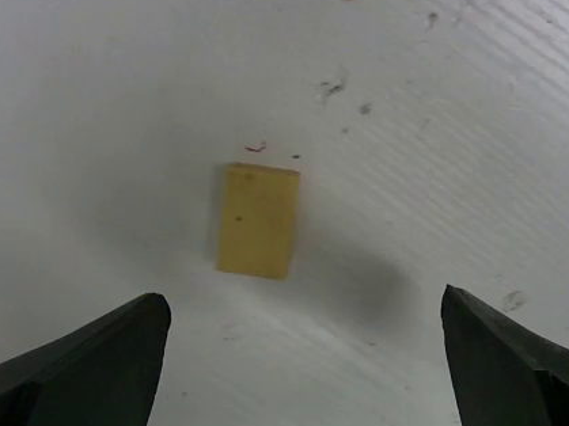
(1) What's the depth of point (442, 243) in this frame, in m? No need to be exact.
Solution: Approximately 0.17 metres.
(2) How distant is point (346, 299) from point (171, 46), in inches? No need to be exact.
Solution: Estimated: 4 inches.
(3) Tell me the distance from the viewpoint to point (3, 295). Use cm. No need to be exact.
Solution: 19 centimetres from the camera.
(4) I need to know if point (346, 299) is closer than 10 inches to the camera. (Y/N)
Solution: Y
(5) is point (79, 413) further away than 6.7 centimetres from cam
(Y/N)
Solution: Y
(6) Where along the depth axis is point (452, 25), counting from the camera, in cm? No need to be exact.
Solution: It's about 15 centimetres away.
